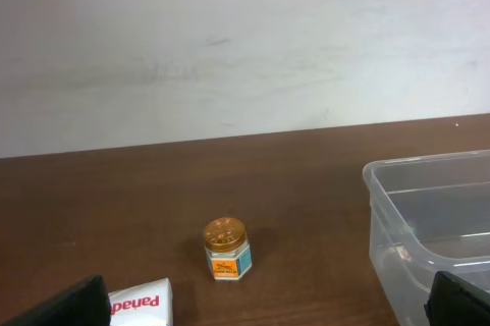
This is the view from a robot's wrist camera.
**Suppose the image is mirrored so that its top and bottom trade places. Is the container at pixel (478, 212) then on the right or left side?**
right

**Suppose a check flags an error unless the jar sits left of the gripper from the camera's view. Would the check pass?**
yes

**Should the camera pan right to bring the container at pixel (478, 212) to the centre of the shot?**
yes

